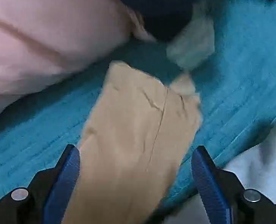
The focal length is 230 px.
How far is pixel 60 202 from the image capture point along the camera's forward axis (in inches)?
3.47

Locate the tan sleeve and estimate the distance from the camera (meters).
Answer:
(133, 129), 0.171 meters

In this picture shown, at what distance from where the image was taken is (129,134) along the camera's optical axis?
0.554 ft

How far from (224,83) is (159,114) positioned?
0.142m

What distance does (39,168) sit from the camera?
26.5cm

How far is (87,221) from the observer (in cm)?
14.5

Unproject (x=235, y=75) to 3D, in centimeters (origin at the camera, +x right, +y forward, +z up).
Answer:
(12.7, 28.2, 4.5)

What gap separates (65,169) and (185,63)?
0.787 ft

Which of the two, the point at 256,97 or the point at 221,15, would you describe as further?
the point at 221,15

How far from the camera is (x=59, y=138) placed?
283 millimetres

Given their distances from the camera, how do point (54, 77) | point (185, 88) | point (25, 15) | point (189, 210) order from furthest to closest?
point (185, 88), point (54, 77), point (25, 15), point (189, 210)

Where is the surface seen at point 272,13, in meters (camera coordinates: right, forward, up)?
(0.233, 0.326, 0.163)

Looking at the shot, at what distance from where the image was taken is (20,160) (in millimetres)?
274

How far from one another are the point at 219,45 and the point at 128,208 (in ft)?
0.838

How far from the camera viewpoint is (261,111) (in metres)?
0.255

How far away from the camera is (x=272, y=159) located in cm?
15.2

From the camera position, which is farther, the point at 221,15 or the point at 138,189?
the point at 221,15

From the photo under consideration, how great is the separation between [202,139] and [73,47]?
167 millimetres
